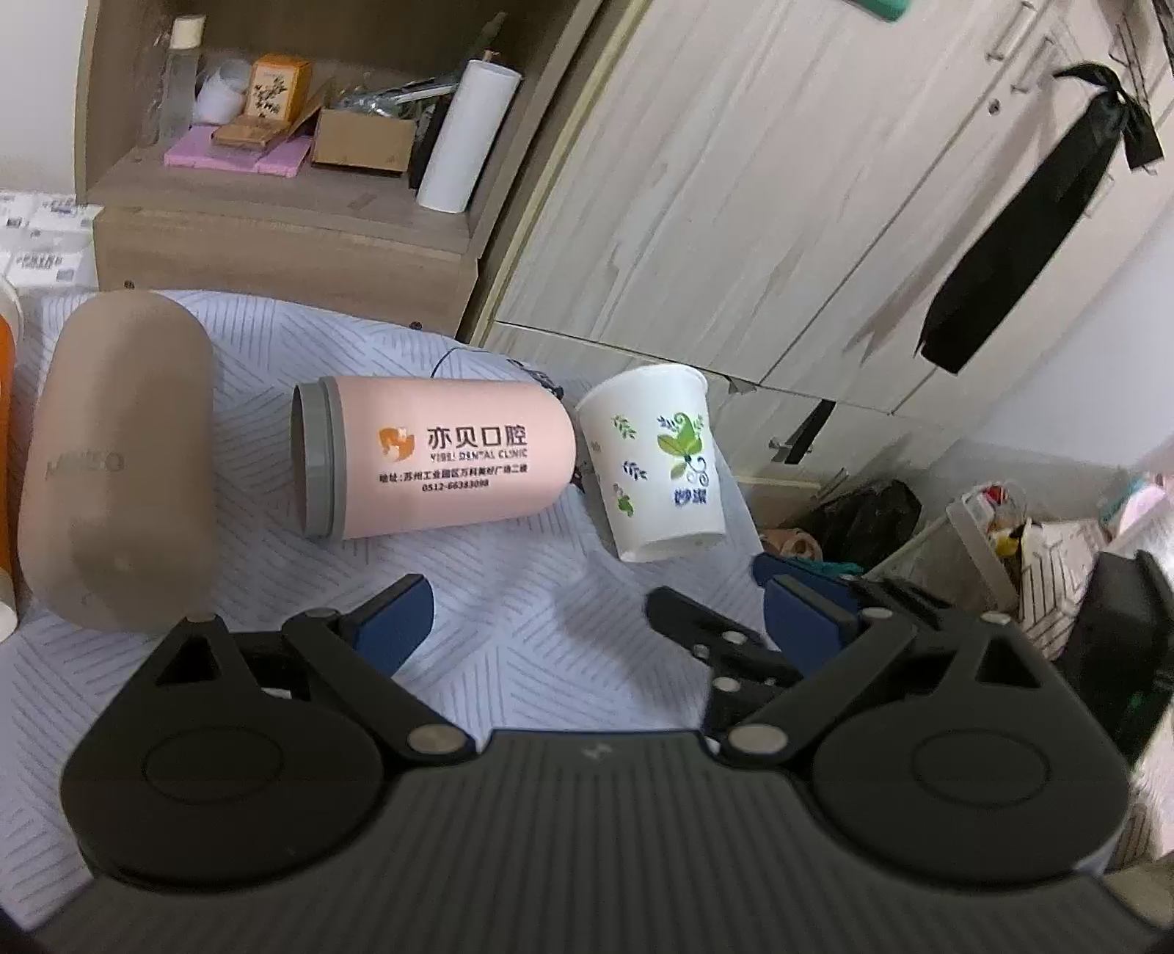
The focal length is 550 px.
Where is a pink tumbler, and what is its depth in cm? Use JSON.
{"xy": [389, 455], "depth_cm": 17.6}
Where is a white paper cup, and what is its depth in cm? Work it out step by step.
Location: (646, 422)
Endpoints: (596, 475), (715, 450)
Size in the image = sqrt((715 - 596)^2 + (475 - 450)^2) = 122 px
True size ≈ 5.6 cm
Distance from the camera = focal length * true size / size in the image = 550 * 5.6 / 122 = 25.2 cm
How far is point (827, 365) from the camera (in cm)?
73.3
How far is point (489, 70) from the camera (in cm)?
43.9
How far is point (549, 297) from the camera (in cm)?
54.6
